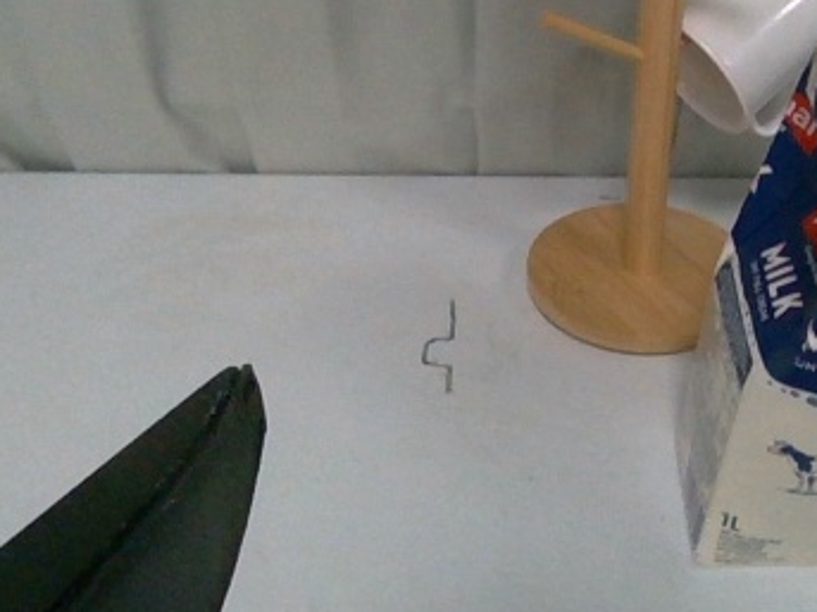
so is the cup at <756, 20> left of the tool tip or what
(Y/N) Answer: N.
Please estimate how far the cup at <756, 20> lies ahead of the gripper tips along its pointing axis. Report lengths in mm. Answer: 358 millimetres.
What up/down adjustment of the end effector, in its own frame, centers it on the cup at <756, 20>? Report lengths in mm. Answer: Down: 95 millimetres.
